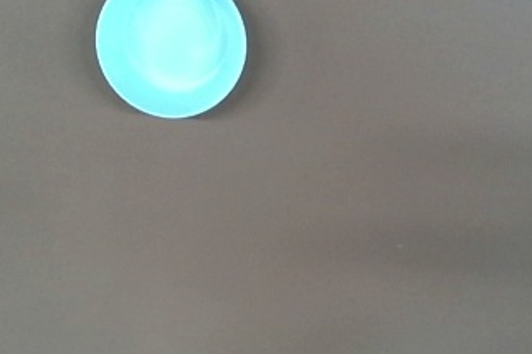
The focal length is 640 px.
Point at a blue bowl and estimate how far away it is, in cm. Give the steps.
Position in the image: (171, 32)
Edges: (96, 43), (245, 43)
Apparent size = 245 − 96 = 149 px
Real size ≈ 12.0 cm
Distance = focal length × real size / apparent size = 640 × 12.0 / 149 = 51.5 cm
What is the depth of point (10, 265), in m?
0.611
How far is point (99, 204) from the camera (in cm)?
59.5
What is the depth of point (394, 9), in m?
0.547
